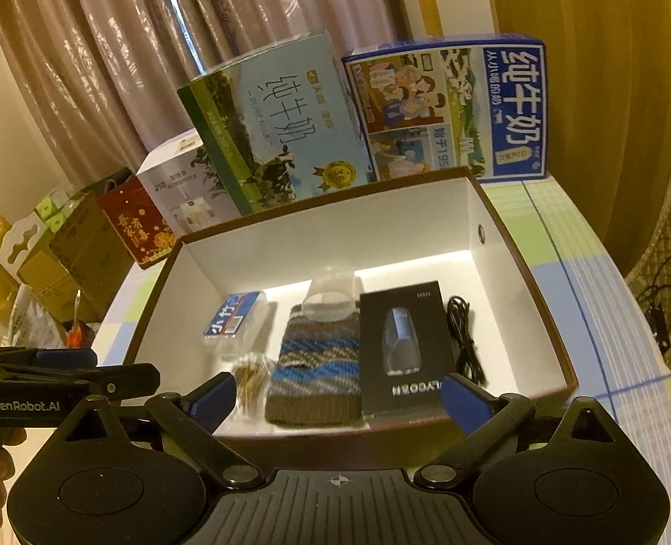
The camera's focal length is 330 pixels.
The camera is separated from the spot at pixel column 469, row 283 by 35.6 cm.
In camera coordinates, the spot at pixel column 531, row 415 has a depth of 7.3 cm.
From the spot at pixel column 313, row 5 to the spot at pixel column 531, row 415 it is 134.9 cm.
